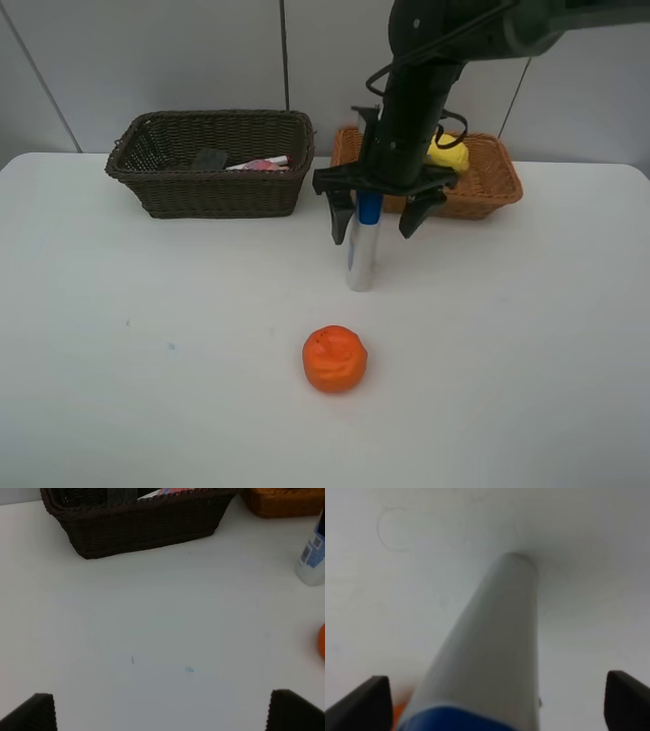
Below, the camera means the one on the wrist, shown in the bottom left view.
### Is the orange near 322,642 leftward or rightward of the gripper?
I'm going with right.

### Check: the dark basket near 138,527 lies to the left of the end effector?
yes

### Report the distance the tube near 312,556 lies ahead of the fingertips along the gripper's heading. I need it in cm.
Around 34.6 centimeters forward.

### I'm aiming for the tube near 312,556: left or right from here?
Going by the photo, right.

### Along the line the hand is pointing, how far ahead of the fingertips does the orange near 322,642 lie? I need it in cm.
Roughly 24.5 centimeters ahead of the tips.

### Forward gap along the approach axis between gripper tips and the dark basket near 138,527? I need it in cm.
39.7 centimeters along the approach axis.

